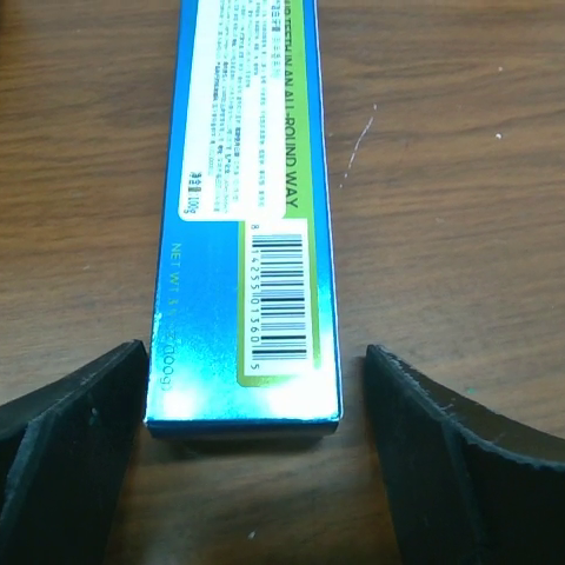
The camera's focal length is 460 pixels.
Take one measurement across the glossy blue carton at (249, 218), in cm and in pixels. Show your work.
Physical size ≈ 4.6 cm
Edge pixels: (163, 218), (328, 218)
Size in pixels = 328 − 163 = 165 px
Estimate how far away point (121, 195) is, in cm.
17.4
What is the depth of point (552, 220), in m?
0.174
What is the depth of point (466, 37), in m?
0.209
